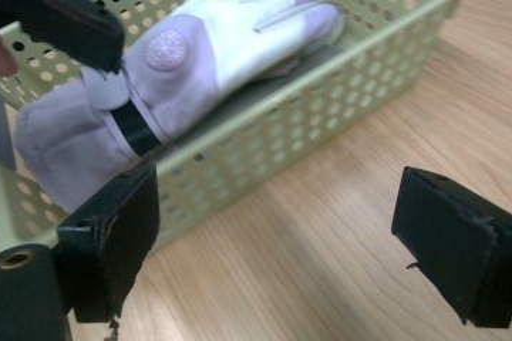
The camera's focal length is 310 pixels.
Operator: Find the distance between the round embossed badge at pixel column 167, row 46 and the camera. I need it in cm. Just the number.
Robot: 20.4
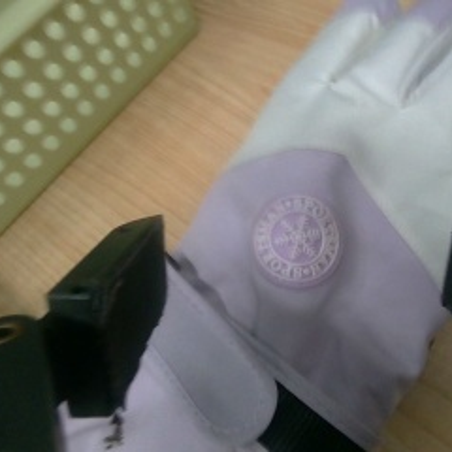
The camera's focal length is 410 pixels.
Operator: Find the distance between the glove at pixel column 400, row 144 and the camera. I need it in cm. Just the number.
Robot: 13.8
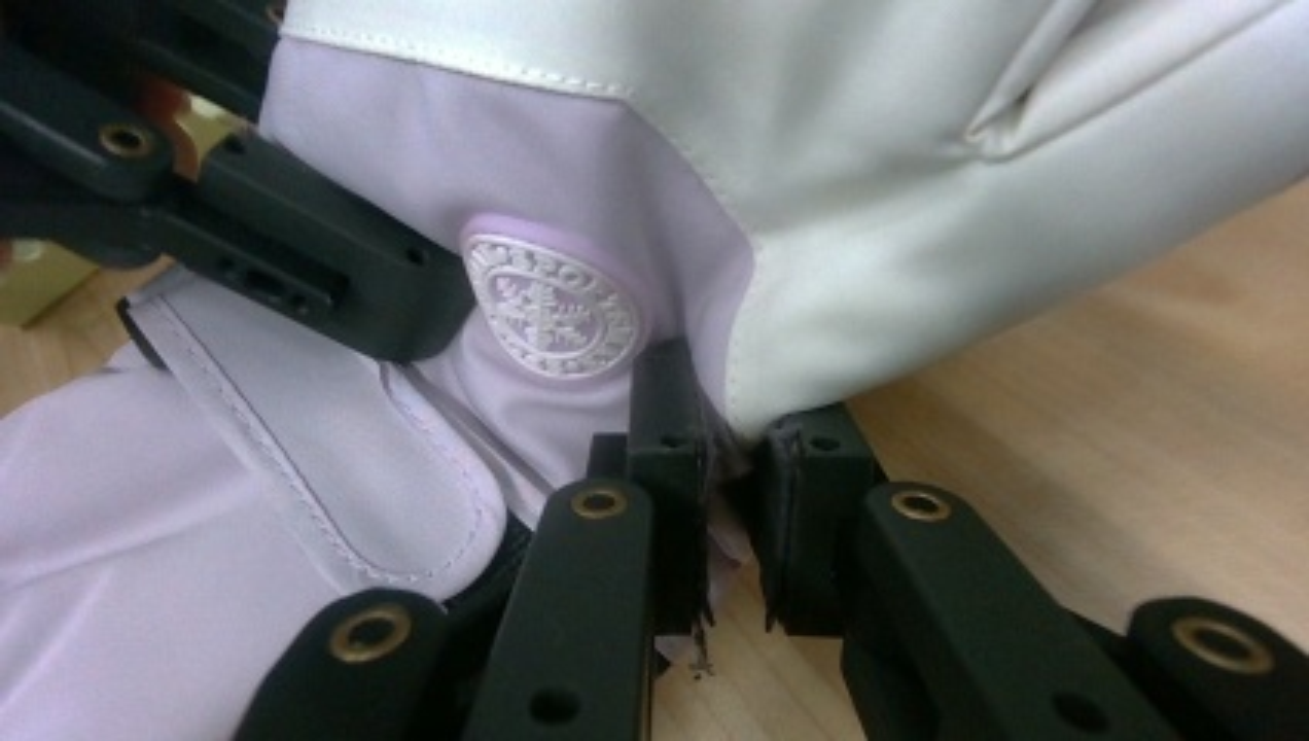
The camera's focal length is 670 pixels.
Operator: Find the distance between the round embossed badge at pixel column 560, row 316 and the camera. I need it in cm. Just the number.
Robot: 8.3
